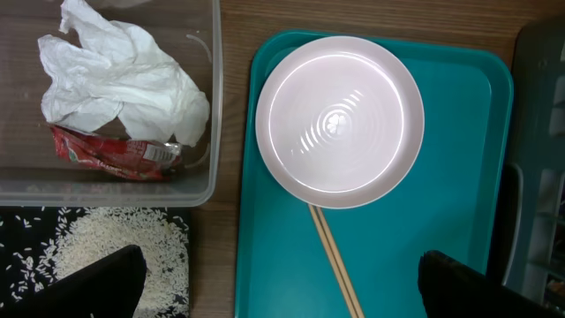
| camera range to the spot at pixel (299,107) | 32.2 cm |
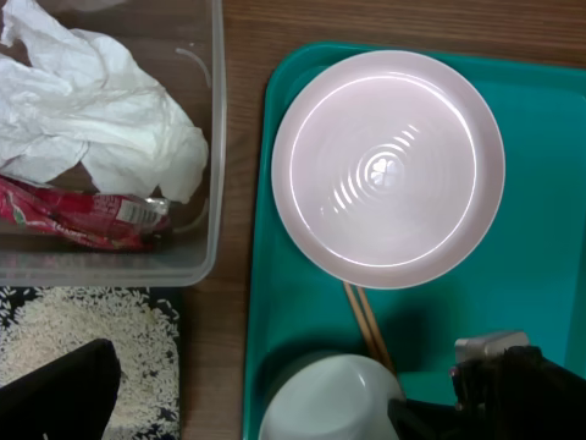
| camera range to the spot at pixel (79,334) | 33.2 cm |
